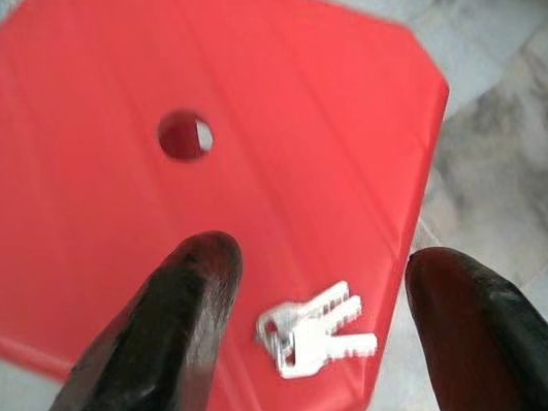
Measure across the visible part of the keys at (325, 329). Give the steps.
True size ≈ 4.5 cm
Edges: (268, 352), (358, 317)
Apparent size = √((358 - 268)² + (352 - 317)²) = 97 px
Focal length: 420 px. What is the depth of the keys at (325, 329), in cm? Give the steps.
Depth = focal length × true size / apparent size = 420 × 4.5 / 97 = 19.5 cm
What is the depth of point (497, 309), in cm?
6.6
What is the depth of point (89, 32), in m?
0.250
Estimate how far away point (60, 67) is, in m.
0.239
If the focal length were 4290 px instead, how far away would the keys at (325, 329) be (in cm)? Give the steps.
Depth = focal length × true size / apparent size = 4290 × 4.5 / 97 = 199.0 cm
